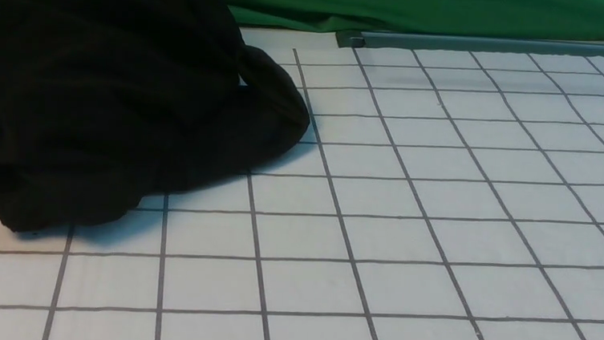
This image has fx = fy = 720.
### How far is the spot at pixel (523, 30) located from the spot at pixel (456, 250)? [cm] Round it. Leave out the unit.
30

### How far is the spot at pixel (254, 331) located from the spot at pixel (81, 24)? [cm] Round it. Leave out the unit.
17

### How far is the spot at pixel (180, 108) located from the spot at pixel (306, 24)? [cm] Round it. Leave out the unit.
23

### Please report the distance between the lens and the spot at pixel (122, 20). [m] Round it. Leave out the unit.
0.38

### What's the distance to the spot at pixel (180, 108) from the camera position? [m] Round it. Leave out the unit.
0.38

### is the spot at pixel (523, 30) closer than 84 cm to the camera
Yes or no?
Yes.

